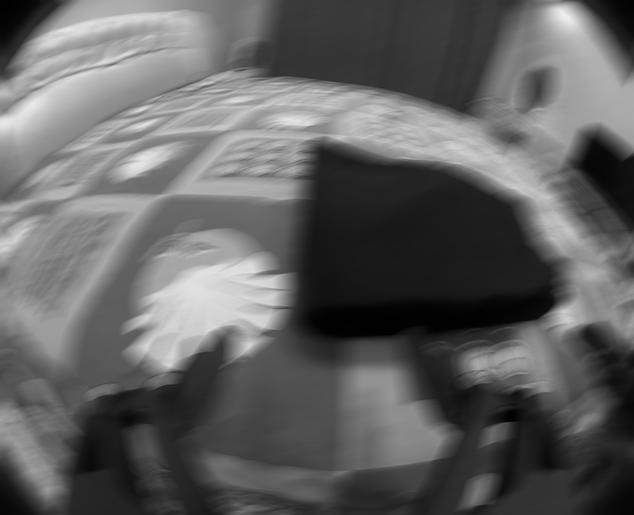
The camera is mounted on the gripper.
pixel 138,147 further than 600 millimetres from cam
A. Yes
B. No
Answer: B.
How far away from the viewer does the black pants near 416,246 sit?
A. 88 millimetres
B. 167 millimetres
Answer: B.
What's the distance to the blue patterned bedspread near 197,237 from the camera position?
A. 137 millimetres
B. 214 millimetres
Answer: B.
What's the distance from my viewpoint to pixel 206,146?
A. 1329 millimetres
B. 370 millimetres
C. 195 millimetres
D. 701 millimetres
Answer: B.
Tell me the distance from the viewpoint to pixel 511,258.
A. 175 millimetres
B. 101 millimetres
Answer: A.
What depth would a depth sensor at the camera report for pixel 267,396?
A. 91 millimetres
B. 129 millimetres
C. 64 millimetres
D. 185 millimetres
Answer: B.
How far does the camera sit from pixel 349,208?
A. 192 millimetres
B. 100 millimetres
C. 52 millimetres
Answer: A.
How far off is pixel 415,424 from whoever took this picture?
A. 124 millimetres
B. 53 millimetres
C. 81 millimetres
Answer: A.
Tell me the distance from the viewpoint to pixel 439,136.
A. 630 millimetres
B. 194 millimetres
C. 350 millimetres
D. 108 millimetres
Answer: A.
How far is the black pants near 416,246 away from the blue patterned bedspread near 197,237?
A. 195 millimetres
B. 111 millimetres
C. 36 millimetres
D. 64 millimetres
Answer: A.
